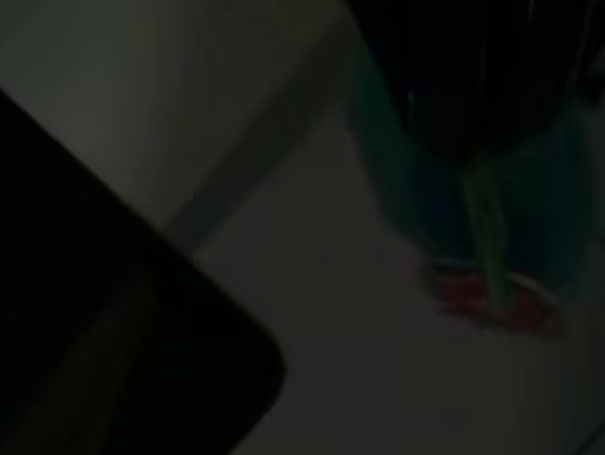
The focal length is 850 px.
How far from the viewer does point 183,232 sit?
70.8 centimetres

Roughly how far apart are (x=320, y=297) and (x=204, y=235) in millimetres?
107

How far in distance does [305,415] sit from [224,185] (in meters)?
0.201

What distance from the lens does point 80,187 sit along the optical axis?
2.365ft

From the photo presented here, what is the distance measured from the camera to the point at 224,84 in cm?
69.4

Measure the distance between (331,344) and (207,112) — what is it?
0.697 ft

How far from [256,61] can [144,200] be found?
0.145 m

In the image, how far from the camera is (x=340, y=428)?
708mm

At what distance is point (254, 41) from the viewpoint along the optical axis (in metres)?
0.688

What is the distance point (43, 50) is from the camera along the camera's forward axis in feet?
2.343

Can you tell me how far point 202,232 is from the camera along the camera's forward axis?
70.5 cm

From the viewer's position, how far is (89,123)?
2.334ft

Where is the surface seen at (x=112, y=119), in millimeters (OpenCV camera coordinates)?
(-151, -87, 709)

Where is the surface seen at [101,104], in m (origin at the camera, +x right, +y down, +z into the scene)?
(-0.160, -0.099, 0.709)

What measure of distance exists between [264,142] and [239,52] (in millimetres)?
74

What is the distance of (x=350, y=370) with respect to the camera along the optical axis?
2.299ft

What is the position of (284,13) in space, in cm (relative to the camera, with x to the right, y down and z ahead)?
(-1.3, -16.8, 68.3)
